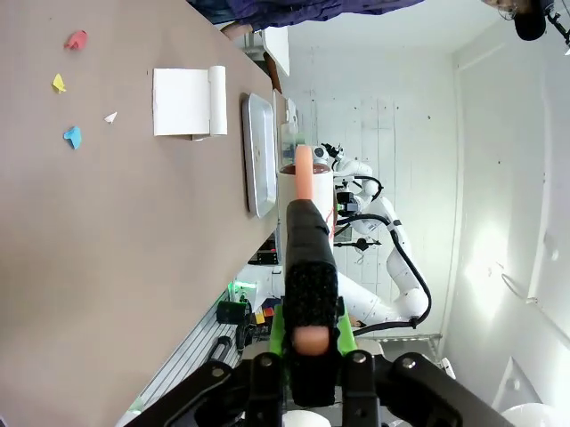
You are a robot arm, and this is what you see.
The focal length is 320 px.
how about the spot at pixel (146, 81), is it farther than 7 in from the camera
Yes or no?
Yes
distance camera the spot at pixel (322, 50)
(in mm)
~3583 mm
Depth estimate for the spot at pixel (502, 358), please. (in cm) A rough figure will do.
~221 cm
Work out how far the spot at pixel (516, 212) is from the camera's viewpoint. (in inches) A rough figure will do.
~86 in
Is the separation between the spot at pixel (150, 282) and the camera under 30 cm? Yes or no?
No
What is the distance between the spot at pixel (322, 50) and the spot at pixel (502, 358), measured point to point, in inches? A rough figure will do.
~152 in
